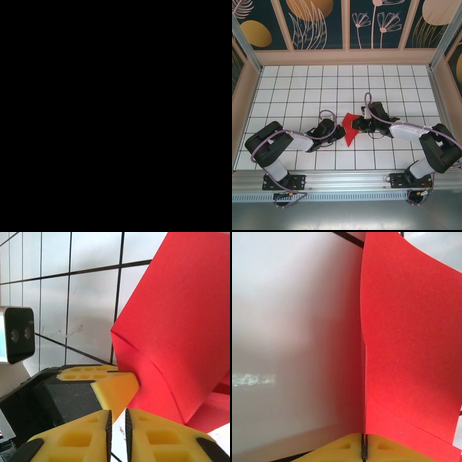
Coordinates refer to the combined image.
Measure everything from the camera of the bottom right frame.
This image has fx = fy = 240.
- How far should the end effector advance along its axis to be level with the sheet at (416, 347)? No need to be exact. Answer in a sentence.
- In the gripper's forward direction, the gap from the tips to the sheet at (416, 347) measures 58 mm.
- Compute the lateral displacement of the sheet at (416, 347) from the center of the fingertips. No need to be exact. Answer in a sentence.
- The off-center distance of the sheet at (416, 347) from the gripper centerline is 31 mm to the right.
